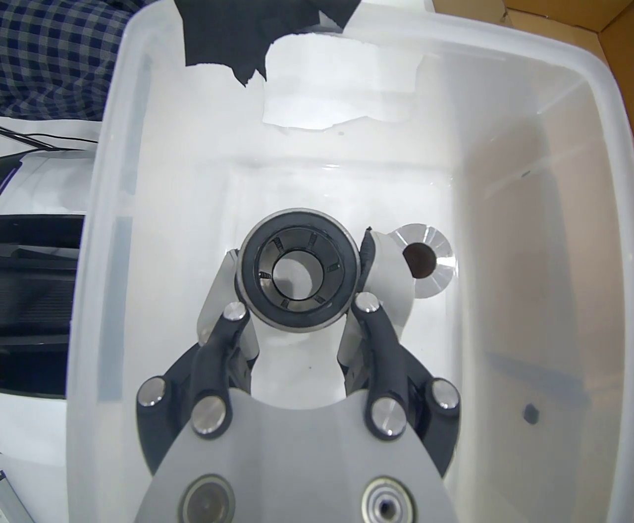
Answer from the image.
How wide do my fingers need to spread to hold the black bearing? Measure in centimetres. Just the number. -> 5.3
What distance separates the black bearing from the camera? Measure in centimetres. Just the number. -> 10.6
